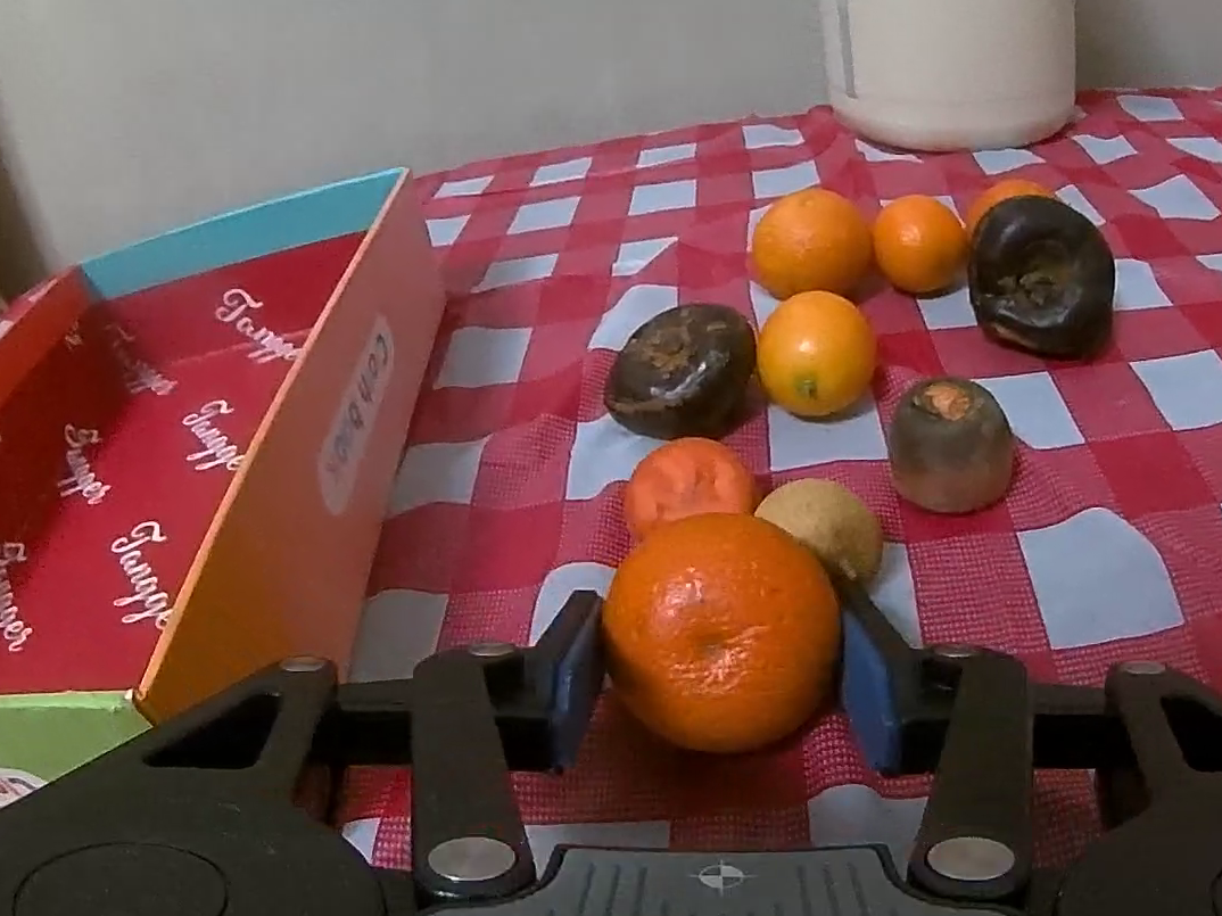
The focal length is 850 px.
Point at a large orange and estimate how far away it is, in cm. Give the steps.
Location: (719, 616)
Opposite edges: (720, 514), (720, 751)
Apparent size = 751 - 514 = 237 px
Actual size ≈ 3.8 cm
Distance = focal length × actual size / apparent size = 850 × 3.8 / 237 = 13.6 cm
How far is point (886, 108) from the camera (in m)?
0.37
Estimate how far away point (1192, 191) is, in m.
0.31
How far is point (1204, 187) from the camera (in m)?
0.31
